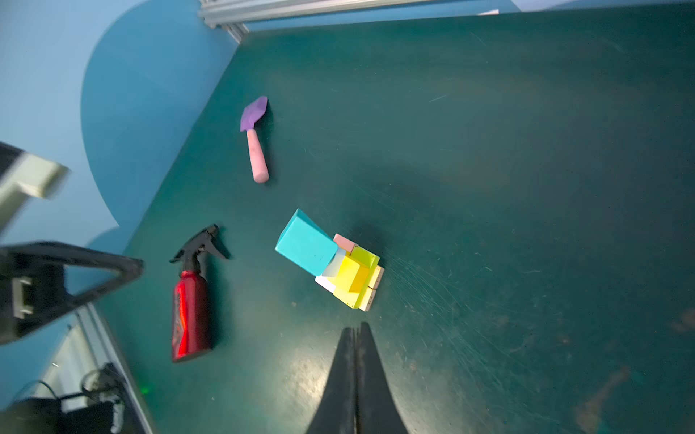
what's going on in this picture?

a dark green tabletop holds a small cluster of colourful blocks, a red spray bottle and a purple-headed tool with a pink handle, with parts of a gripper in view.

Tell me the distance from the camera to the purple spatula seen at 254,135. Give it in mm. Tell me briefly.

Roughly 453 millimeters from the viewpoint.

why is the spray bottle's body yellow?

it isn't yellow, it's red

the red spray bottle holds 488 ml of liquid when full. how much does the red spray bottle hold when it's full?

488 ml

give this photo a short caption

blocks, spray bottle and small tool on a green table

